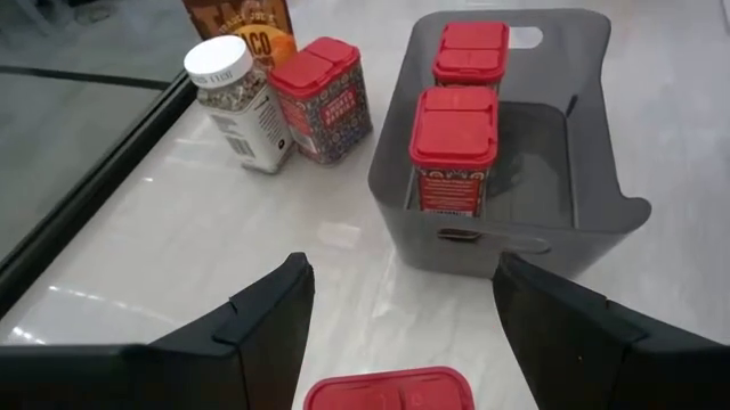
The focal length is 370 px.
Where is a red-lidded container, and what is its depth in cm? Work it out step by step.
Location: (388, 391)
Edges: (311, 387), (470, 387)
Apparent span = 470 - 311 = 159 px
Physical span ≈ 6.1 cm
Depth = focal length × physical span / apparent span = 370 × 6.1 / 159 = 14.2 cm
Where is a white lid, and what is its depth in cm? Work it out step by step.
Location: (217, 60)
Edges: (190, 76), (247, 47)
Apparent span = √((247 - 190)² + (76 - 47)²) = 64 px
Physical span ≈ 4.8 cm
Depth = focal length × physical span / apparent span = 370 × 4.8 / 64 = 27.8 cm
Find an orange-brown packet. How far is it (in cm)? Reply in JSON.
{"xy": [238, 17], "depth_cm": 33.2}
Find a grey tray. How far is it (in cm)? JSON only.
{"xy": [593, 216], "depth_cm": 26.1}
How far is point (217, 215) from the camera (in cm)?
33.8
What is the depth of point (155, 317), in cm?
28.8
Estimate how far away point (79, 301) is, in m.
0.304
